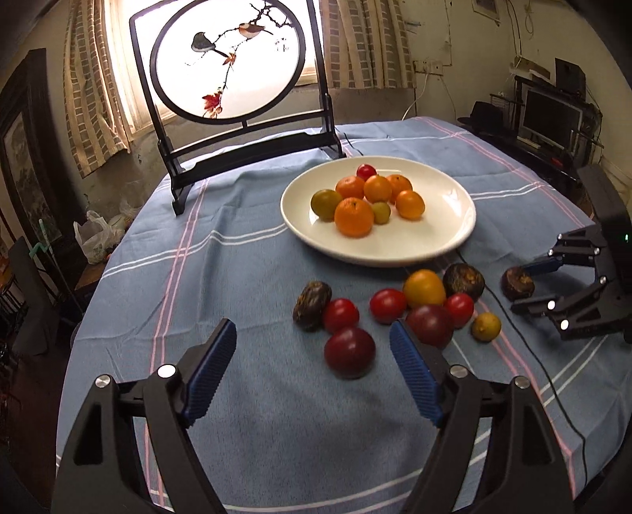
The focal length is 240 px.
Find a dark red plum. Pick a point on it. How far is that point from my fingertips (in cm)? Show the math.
Where the fingertips would meet: at (312, 323), depth ≈ 13.1 cm
Dark red plum: at (349, 352), depth ≈ 15.5 cm
Ahead = object depth - fingertip depth = 15.5 - 13.1 = 2.4 cm
Right of the fingertips ≈ 2.5 cm
Down from the fingertips ≈ 2.8 cm
Distance = √(ahead² + right² + down²) = √(2.4² + 2.5² + 2.8²) = 4.5 cm
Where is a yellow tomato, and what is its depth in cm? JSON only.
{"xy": [424, 288], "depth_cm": 18.5}
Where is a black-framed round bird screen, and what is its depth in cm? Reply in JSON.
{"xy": [229, 63], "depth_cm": 31.9}
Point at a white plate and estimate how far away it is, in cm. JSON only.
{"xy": [446, 233], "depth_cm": 25.7}
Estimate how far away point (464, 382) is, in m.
0.06
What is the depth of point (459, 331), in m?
0.18
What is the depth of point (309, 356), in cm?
18.6
